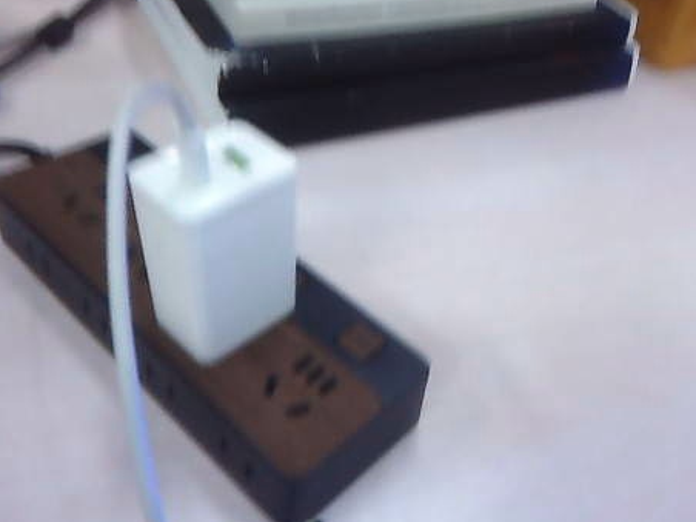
Operator: Say the depth of the white charger @ (216, 244). Measure in cm. Round it.
Robot: Around 21 cm.
Operator: So how far away from us is the power strip @ (268, 404) in this picture in cm? Round it.
Robot: Somewhere near 23 cm.
Operator: camera to pixel (451, 307) distance pls
Measure in cm. Round it.
Robot: That's 31 cm.
Operator: How far apart, point to point, are the power strip @ (268, 404) and the white charger @ (216, 244) in cm? Round it.
Robot: Around 6 cm, point to point.
Operator: Camera-to-pixel (414, 422) range in cm? Round it.
Robot: 26 cm, roughly.
Operator: In terms of distance from the camera, by what margin does pixel (515, 156) exceed pixel (19, 413) in cm? Round it.
Robot: It's 15 cm farther away.
Operator: Tell me the distance from the viewpoint to pixel (590, 398). Measure in cm. Round it.
Robot: Maybe 28 cm.
